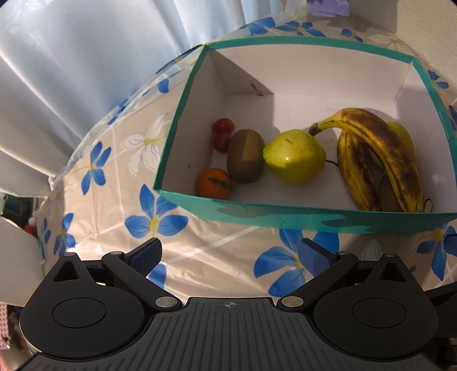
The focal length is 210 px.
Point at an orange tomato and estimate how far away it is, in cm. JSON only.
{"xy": [214, 183], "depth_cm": 23.6}
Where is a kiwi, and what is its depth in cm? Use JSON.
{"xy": [245, 155], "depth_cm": 23.9}
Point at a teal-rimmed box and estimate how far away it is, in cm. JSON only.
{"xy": [172, 159], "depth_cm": 19.6}
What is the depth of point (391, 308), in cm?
4.5
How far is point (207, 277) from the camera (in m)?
0.243
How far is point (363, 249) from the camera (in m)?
0.205
